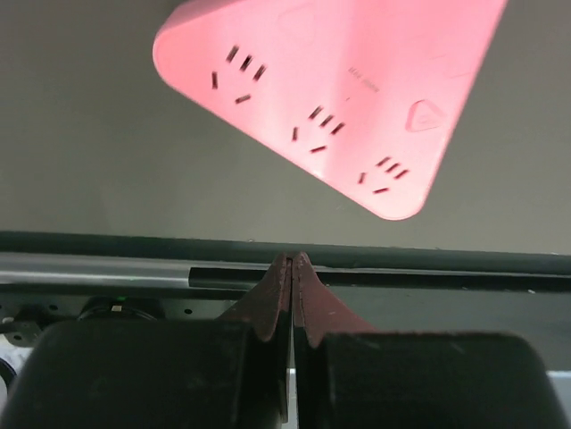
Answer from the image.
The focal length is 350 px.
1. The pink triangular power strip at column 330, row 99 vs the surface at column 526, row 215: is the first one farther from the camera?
No
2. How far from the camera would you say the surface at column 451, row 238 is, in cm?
24.8
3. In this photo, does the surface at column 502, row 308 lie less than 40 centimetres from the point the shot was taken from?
Yes
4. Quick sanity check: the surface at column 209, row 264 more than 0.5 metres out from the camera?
No
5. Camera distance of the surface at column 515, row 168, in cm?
21.4
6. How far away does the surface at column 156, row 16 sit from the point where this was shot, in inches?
6.1
